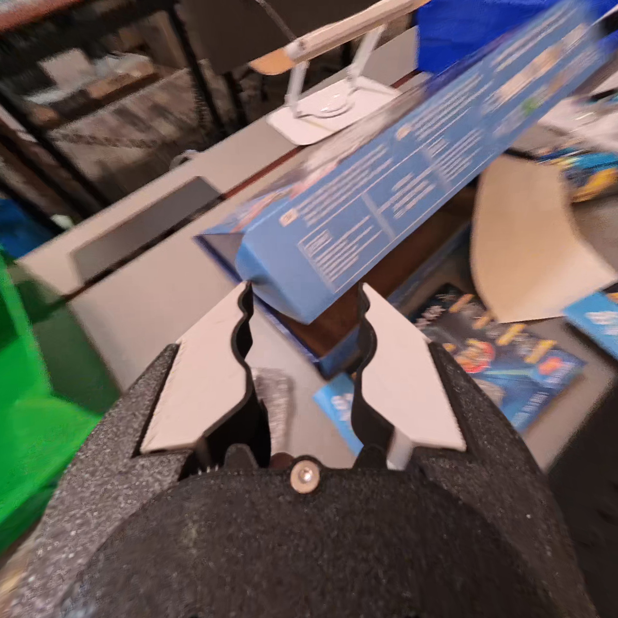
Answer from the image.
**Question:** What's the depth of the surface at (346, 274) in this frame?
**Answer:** approx. 0.139 m

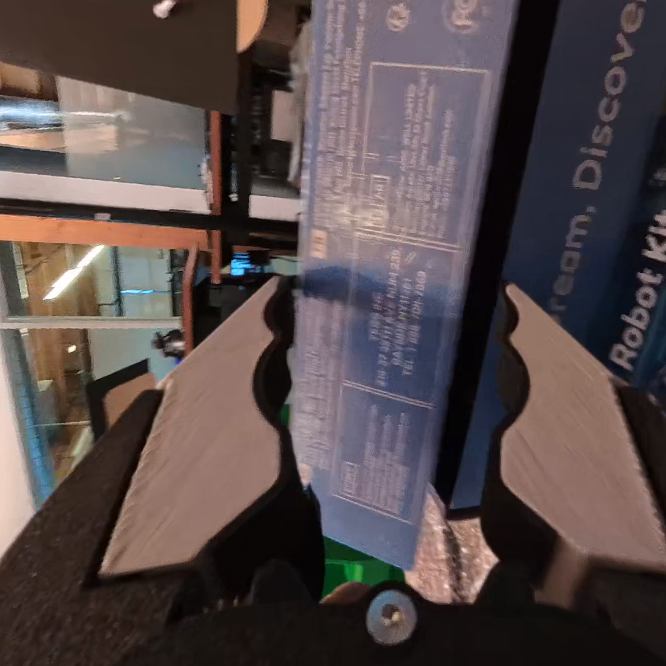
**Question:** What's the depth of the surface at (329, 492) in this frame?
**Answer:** approx. 0.176 m

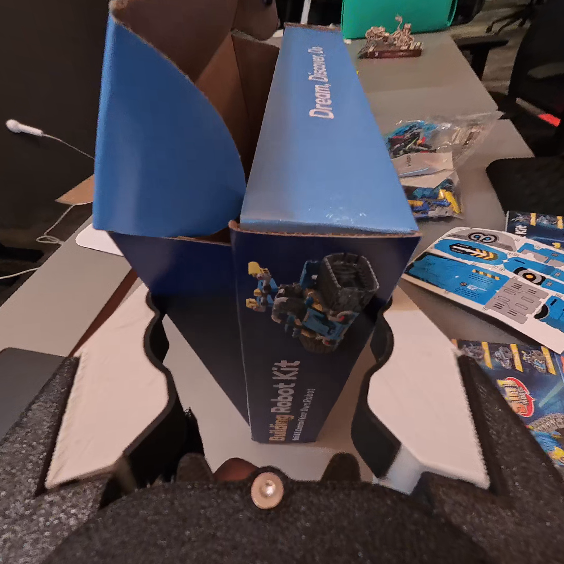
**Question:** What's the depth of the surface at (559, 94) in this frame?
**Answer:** approx. 1.078 m

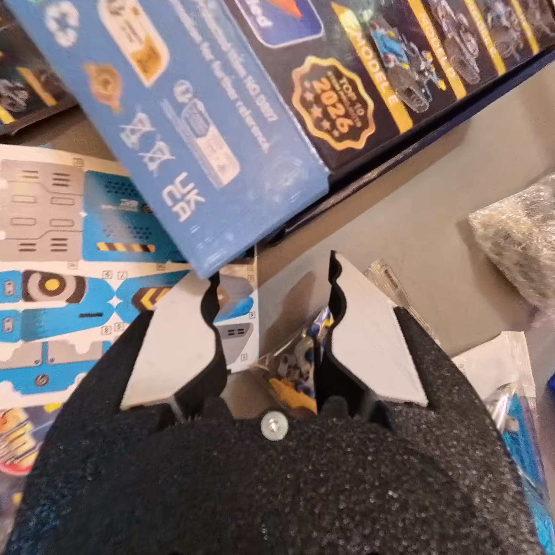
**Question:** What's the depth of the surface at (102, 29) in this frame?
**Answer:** approx. 0.075 m

